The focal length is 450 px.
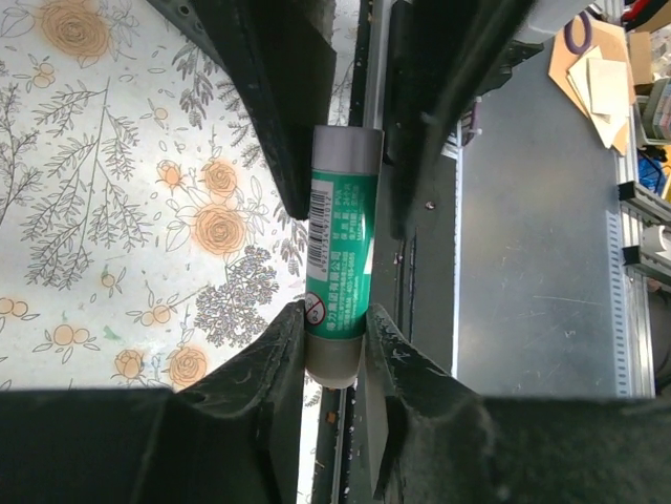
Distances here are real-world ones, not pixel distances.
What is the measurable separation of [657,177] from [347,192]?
284.5 cm

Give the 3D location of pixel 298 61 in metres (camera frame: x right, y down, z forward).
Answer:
(-0.010, -0.049, 0.117)

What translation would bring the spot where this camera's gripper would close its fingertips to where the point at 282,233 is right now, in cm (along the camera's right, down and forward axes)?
(-4.5, -3.6, 23.7)

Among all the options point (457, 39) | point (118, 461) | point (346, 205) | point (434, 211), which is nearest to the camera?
point (118, 461)

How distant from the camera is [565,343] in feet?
1.918

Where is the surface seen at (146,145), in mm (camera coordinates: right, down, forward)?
(-140, -79, 335)

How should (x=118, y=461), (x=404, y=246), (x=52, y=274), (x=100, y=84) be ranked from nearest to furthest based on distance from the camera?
(x=118, y=461) < (x=52, y=274) < (x=100, y=84) < (x=404, y=246)

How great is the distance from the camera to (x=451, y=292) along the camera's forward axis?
1.578 ft

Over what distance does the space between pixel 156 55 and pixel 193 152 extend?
81 millimetres

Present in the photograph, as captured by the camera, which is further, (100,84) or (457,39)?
(100,84)

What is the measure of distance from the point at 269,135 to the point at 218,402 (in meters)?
0.070

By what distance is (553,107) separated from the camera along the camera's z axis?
2.193 ft

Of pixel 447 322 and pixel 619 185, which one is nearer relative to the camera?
pixel 447 322

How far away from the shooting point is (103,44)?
331 millimetres

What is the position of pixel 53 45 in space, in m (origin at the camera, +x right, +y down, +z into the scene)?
(-0.195, -0.142, 0.313)

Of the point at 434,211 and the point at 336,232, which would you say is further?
the point at 434,211

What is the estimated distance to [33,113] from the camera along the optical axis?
0.981ft

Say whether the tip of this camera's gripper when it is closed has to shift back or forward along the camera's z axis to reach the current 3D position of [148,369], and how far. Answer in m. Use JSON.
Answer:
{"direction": "forward", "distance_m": 0.162}

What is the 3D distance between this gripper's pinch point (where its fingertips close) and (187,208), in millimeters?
232

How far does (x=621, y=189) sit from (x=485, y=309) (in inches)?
16.45

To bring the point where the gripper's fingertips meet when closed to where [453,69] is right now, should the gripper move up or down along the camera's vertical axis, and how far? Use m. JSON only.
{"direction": "up", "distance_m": 0.056}

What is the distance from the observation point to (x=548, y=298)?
0.581 m

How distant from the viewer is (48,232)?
292mm

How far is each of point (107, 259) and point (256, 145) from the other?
0.152m

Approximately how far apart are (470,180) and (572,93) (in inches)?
12.50

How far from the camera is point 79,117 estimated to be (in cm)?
31.4

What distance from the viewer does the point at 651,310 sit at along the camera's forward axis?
30.75 inches
